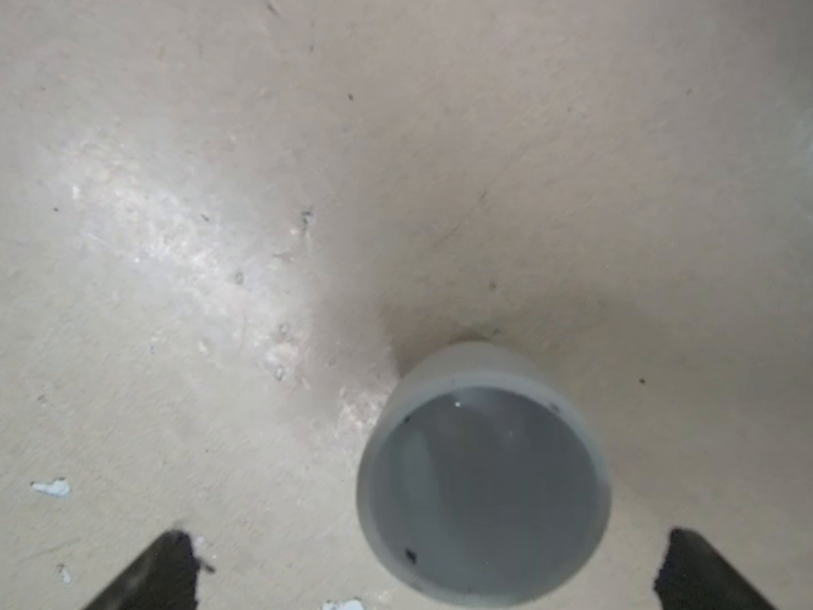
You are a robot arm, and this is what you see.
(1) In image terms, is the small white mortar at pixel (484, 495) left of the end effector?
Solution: No
